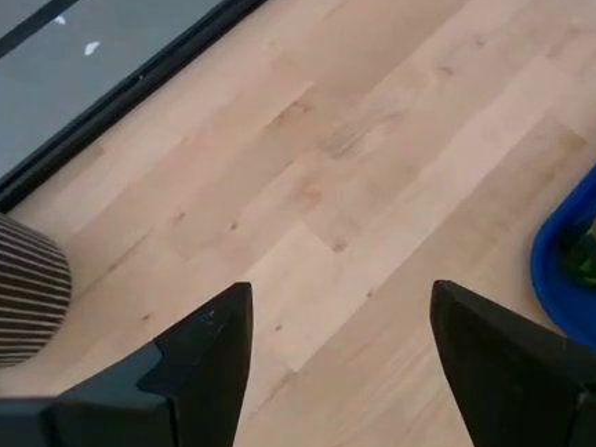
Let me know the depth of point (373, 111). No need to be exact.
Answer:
about 0.44 meters
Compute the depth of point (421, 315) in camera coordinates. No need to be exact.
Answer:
about 0.38 meters
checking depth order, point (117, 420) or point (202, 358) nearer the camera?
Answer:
point (117, 420)
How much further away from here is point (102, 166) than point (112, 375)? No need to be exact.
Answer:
about 0.38 meters
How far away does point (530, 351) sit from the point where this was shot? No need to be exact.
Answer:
about 0.07 meters
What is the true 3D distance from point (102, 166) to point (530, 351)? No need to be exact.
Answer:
about 0.44 meters
